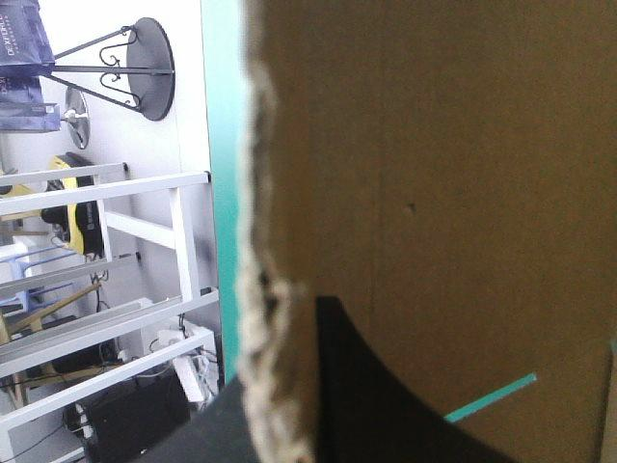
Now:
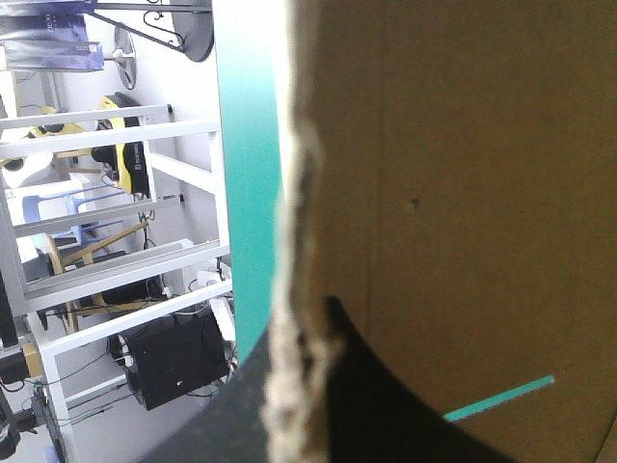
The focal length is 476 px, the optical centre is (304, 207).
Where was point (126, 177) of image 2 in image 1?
[78, 238]
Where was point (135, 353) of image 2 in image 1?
[94, 422]
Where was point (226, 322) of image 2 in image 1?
[190, 382]
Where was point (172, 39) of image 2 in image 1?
[128, 99]
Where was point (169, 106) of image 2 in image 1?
[124, 164]
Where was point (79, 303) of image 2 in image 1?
[27, 374]
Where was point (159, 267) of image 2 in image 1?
[115, 329]
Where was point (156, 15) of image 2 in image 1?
[113, 77]
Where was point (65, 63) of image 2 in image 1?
[20, 124]
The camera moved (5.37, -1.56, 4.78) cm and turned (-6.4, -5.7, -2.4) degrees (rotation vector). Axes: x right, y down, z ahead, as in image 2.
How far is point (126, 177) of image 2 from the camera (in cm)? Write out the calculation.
In image 1: (78, 238)
Lens distortion: small
With the camera's turn undone = (78, 238) rotated by (6.4, 5.7, 2.4) degrees = (134, 176)
Shift in x = 134 - 126 = 8 px, too small to triangulate
Estimated depth ≈ 353.5 cm
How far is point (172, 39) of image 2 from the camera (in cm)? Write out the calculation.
In image 1: (128, 99)
Lens distortion: small
With the camera's turn undone = (128, 99) rotated by (6.4, 5.7, 2.4) degrees = (181, 39)
Shift in x = 181 - 172 = 9 px, too small to triangulate
Estimated depth ≈ 305.6 cm
